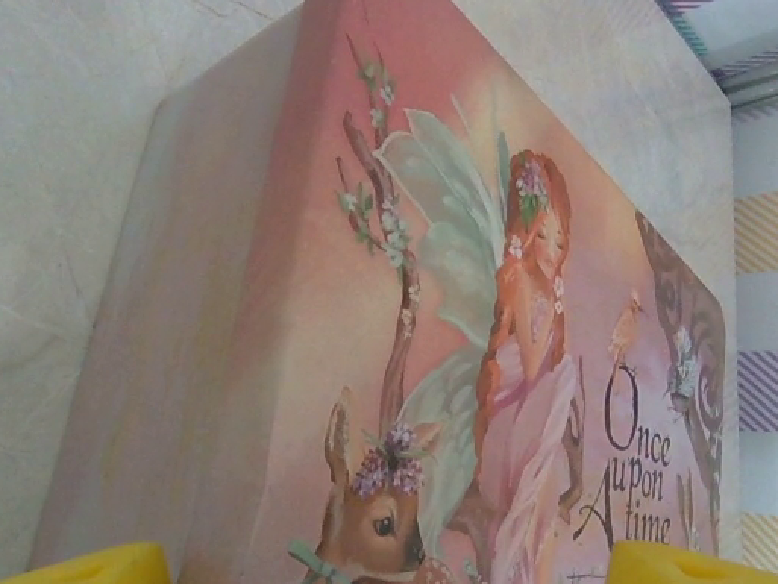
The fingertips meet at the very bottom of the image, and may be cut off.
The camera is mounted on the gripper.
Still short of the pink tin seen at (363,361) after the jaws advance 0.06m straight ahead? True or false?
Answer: False
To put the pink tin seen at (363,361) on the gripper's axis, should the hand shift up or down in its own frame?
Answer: Up
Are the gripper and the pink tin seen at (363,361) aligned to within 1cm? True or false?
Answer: False
